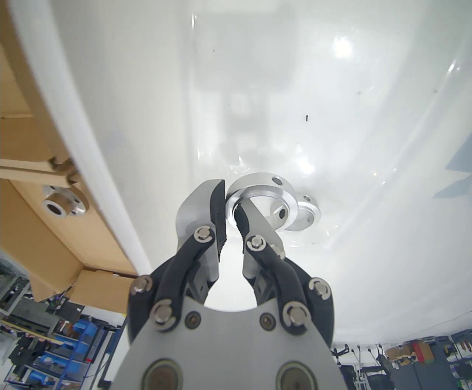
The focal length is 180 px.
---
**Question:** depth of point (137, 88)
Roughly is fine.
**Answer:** 128mm

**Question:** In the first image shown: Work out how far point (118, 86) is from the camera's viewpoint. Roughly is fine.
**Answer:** 127mm

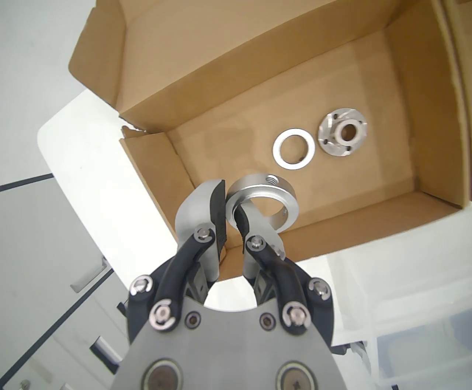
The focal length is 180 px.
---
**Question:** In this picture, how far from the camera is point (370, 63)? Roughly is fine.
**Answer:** 186mm

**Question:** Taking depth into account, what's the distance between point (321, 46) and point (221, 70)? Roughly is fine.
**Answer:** 114mm

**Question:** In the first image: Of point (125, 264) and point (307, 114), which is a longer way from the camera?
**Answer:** point (125, 264)

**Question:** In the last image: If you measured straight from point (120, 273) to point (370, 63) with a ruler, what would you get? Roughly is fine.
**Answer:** 512mm

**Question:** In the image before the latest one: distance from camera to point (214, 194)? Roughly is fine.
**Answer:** 110mm

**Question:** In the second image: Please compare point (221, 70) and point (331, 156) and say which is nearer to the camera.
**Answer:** point (221, 70)

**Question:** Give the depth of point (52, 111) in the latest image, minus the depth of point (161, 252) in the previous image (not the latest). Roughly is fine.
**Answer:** 783mm

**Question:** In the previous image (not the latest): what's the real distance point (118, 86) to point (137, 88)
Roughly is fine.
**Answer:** 15mm

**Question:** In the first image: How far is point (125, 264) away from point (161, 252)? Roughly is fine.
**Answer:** 125mm

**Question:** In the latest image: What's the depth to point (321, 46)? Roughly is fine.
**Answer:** 179mm

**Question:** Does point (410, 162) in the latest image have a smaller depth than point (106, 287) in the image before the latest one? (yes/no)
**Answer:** yes

